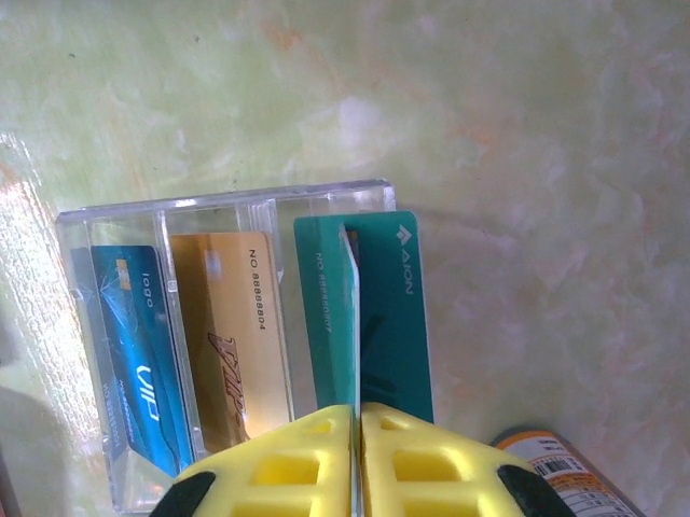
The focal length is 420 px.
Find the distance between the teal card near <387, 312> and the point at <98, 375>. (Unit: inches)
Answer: Around 5.6 inches, point to point.
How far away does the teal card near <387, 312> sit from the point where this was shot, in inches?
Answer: About 4.0 inches from the camera.
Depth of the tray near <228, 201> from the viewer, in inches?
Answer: Its depth is about 4.9 inches.
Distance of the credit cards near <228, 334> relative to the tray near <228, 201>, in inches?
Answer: Straight line: 1.8 inches.
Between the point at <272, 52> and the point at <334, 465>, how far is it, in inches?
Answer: Approximately 6.2 inches.
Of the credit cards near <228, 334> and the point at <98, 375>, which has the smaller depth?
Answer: The credit cards near <228, 334>.
